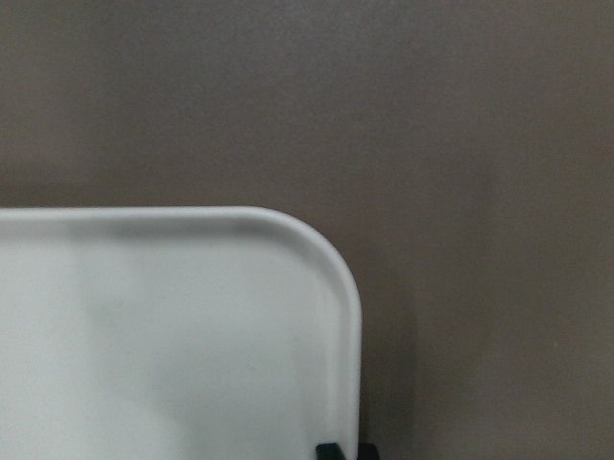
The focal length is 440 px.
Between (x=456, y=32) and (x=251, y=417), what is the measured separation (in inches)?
5.27

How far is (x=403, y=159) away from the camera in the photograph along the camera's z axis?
0.136 m

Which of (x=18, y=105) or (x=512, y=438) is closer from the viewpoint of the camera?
(x=18, y=105)

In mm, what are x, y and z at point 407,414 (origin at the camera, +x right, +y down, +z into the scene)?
(34, 63, 151)

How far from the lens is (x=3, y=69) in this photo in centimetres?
13.0

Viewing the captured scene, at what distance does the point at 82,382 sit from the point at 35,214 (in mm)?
54

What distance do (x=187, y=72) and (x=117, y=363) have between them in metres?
0.092

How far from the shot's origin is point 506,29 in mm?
130

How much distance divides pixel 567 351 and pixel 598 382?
1.7cm

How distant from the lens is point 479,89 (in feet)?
0.437

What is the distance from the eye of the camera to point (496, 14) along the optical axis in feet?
0.426

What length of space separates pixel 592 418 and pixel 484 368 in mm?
44

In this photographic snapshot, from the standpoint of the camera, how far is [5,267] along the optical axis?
13.5cm

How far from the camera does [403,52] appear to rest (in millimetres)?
131

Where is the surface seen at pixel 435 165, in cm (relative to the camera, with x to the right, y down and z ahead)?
(3.9, -2.0, 13.7)

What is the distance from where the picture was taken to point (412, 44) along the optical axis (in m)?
0.131

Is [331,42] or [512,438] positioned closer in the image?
[331,42]

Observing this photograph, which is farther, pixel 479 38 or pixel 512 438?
pixel 512 438

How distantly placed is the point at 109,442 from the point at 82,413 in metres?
0.013

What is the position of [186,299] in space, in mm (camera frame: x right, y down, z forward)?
(-38, 22, 138)

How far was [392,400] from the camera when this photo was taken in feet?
0.490
